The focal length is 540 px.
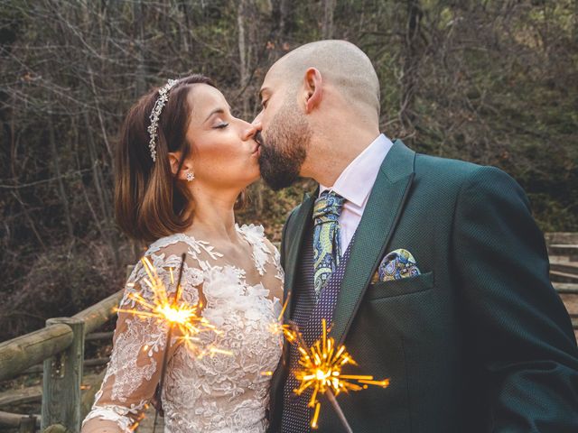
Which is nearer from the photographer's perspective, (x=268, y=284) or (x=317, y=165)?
(x=317, y=165)

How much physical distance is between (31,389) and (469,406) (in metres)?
7.41

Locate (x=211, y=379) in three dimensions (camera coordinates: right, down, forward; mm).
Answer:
(-309, 652, 2168)

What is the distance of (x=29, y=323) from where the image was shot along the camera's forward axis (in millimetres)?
8859

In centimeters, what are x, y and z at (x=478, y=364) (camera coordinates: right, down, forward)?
(57, 45, 163)

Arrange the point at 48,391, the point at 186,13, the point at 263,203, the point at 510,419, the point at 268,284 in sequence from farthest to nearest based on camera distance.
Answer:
the point at 263,203 → the point at 186,13 → the point at 48,391 → the point at 268,284 → the point at 510,419

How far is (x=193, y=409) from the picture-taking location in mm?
2164

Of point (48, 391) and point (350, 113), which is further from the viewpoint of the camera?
point (48, 391)

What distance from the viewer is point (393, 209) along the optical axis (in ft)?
5.65

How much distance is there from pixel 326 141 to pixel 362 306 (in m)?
0.66

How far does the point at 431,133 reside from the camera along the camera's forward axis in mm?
10508

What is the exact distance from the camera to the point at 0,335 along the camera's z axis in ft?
28.7

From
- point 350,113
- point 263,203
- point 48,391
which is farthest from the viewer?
point 263,203

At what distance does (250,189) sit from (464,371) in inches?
343

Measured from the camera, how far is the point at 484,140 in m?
10.6

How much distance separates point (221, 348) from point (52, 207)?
9902 mm

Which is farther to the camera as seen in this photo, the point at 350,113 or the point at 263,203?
the point at 263,203

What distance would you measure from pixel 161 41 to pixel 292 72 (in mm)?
6528

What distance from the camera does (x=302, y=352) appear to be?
185 centimetres

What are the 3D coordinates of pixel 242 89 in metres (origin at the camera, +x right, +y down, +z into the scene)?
(-0.65, -1.76, 7.52)

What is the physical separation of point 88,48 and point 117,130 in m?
1.80

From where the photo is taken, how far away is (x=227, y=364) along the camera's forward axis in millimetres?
2166

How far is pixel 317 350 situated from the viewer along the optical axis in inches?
69.6
